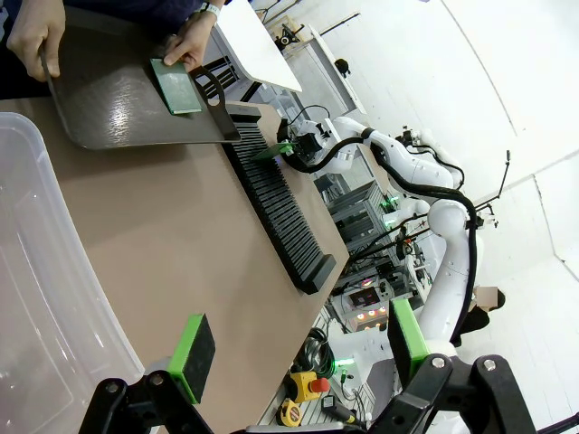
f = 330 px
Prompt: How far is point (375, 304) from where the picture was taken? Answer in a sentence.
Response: Its depth is about 2.83 m.

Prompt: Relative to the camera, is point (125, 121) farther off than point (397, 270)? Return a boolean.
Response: false

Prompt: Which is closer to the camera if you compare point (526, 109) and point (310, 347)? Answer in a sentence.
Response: Pretty sure it's point (310, 347).

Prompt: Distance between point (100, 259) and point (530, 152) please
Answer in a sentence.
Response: That's roughly 4.66 m.

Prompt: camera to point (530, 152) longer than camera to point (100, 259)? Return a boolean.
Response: true

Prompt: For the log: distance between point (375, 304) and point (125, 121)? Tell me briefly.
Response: Around 2.76 m, point to point.

